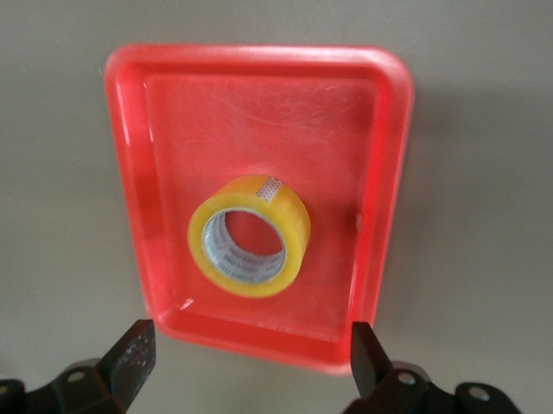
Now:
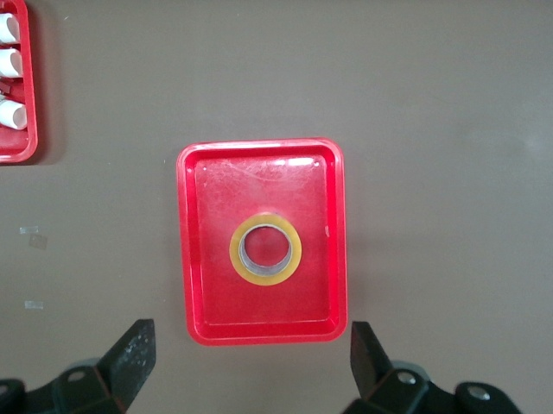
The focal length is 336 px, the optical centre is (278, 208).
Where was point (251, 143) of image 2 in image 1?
[231, 49]
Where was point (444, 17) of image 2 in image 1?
out of view
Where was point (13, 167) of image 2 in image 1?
out of view
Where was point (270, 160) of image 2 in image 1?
[271, 85]
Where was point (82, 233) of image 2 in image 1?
[12, 171]
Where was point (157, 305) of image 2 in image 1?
[117, 274]
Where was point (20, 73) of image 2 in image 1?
out of view
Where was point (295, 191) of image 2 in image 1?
[313, 145]
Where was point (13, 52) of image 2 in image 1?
out of view
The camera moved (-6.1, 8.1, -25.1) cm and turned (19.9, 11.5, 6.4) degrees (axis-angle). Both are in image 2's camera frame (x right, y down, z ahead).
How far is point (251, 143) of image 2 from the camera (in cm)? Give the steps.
Same point in image 1: (231, 49)
Lens distortion: small
With the camera's turn undone = (231, 49) rotated by (-19.9, -11.5, -6.4) degrees = (156, 181)
Disparity in x = 156 - 251 = -95 px
Pixels from centre = 156 - 278 = -122 px
Depth = (focal length * move right - pixels from centre * move ahead) / disparity = (336 * (-6.1) - (-122) * (-25.1)) / (-95) = (-2049.6 - 3062.2) / (-95) = -5111.8 / (-95) = 53.8 cm
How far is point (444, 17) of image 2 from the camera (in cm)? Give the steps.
Same point in image 1: out of view, so can't triangulate
Estimated depth ~ 54.4 cm
